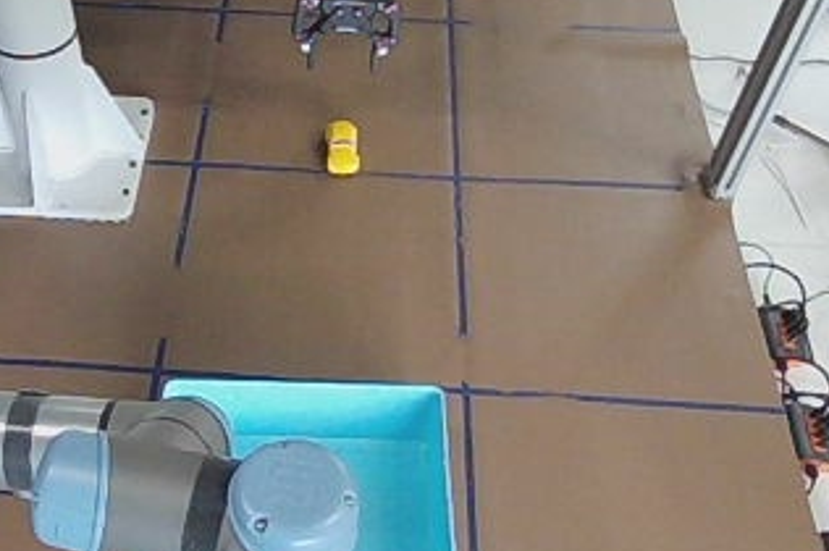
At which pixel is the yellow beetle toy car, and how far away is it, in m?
(342, 135), 1.471 m
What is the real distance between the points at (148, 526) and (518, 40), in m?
1.39
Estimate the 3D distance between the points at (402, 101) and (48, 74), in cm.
57.5
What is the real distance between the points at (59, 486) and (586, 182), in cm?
113.6
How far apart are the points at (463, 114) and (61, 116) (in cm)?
63.2
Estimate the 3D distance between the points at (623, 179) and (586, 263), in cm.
19.7
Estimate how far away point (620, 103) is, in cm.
156.8
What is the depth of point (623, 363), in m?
1.27
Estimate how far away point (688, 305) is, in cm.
132.0
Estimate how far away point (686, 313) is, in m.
1.31
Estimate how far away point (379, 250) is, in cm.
138.0
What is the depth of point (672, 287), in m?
1.34
